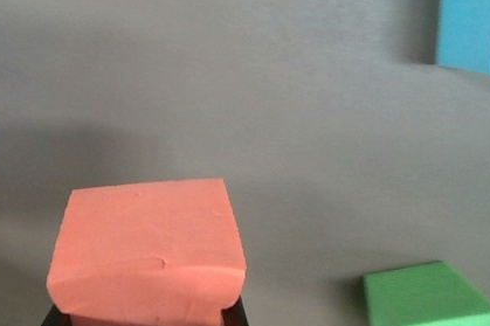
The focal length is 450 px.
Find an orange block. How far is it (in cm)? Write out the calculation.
Location: (146, 269)
Edges: (54, 302), (239, 290)
Size in pixels = √((239 − 54)² + (302 − 290)²) = 185 px
Physical size ≈ 5.7 cm
Depth = focal length × physical size / size in pixels = 450 × 5.7 / 185 = 13.9 cm
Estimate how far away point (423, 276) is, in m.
0.313
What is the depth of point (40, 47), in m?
0.286
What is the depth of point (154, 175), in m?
0.310
